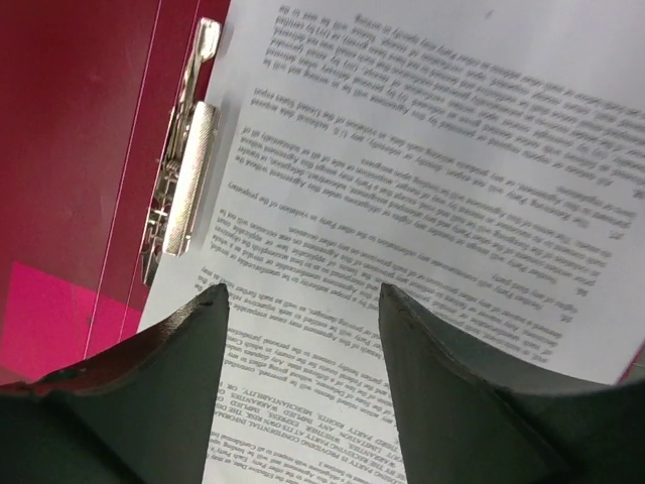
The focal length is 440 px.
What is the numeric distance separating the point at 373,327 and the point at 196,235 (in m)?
0.098

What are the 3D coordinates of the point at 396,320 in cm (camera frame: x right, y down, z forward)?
(2.0, 2.1, 12.0)

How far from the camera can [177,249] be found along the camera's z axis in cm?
20.6

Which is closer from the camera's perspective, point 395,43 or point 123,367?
point 123,367

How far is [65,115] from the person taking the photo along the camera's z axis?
218 millimetres

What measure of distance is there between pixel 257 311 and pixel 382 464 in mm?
100

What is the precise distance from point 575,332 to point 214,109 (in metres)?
0.189

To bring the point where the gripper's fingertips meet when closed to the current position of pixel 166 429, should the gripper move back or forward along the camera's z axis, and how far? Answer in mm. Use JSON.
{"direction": "back", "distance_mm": 67}

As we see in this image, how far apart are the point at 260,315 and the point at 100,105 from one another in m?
0.132

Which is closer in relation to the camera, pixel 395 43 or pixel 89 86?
pixel 395 43

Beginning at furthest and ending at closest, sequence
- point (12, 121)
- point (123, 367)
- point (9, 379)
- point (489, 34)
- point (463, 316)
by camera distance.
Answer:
point (9, 379), point (12, 121), point (463, 316), point (489, 34), point (123, 367)

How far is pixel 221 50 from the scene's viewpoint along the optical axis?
19.6 centimetres

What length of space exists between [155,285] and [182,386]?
0.470 feet

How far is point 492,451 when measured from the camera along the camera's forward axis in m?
0.060

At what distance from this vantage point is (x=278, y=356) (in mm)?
217

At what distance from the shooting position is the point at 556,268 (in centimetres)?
18.9

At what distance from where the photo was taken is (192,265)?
0.714 ft

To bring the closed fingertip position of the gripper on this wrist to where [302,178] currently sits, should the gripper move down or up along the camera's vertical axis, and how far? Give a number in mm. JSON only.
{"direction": "up", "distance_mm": 47}

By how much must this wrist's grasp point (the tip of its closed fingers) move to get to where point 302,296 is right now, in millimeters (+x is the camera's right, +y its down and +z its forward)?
(-3, 9, 60)

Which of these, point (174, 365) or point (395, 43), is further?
point (395, 43)

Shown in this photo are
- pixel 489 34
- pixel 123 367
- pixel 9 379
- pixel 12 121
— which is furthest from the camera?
pixel 9 379

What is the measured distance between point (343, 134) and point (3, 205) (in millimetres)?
195

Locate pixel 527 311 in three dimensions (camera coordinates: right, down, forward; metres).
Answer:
(0.090, 0.031, 0.195)

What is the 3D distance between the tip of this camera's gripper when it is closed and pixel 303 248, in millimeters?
59

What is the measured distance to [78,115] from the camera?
217 millimetres

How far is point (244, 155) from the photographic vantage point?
20.4 centimetres

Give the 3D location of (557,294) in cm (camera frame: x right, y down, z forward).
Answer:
(10.2, 2.3, 19.1)
